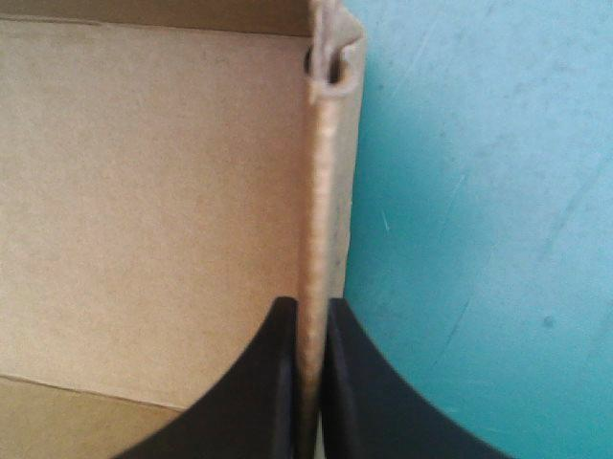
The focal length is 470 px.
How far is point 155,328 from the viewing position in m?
0.225

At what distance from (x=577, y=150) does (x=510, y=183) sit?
0.085ft

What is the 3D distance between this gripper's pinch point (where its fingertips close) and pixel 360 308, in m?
0.090

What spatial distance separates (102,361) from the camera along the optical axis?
23.2cm

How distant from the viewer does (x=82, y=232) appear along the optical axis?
0.724 ft

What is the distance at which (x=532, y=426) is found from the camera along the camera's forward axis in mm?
203

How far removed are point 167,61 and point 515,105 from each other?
0.460 ft

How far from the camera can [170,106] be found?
0.202 metres

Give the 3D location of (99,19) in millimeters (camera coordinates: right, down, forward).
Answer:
(-84, -77, 195)

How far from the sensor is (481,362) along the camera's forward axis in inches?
7.97

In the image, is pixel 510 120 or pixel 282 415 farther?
pixel 510 120

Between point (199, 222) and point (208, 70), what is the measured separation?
66 mm

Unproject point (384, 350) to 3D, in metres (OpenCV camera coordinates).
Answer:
(0.035, 0.063, 0.210)

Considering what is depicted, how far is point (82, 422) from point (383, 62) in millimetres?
211

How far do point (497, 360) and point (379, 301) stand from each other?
0.178 ft

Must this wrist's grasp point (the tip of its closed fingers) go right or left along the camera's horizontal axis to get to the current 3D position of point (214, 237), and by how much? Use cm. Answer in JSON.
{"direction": "left", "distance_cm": 4.2}

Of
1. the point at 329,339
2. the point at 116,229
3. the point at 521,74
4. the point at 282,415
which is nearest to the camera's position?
the point at 282,415

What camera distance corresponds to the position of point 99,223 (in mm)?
218

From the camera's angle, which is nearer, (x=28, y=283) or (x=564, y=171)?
(x=564, y=171)

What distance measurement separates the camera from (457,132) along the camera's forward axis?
18.8cm

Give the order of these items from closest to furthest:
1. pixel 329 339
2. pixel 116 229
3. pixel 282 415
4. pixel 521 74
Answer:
pixel 282 415 → pixel 329 339 → pixel 521 74 → pixel 116 229

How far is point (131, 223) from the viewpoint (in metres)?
0.216

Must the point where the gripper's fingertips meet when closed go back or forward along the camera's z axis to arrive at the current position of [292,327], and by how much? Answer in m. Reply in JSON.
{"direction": "back", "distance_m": 0.022}

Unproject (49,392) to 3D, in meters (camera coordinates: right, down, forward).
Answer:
(-0.126, 0.091, 0.235)

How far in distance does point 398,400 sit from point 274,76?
0.147 m

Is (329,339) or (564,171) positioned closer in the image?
(329,339)

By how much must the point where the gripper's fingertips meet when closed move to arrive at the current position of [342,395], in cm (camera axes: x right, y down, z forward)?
(0.5, -0.1, -4.5)
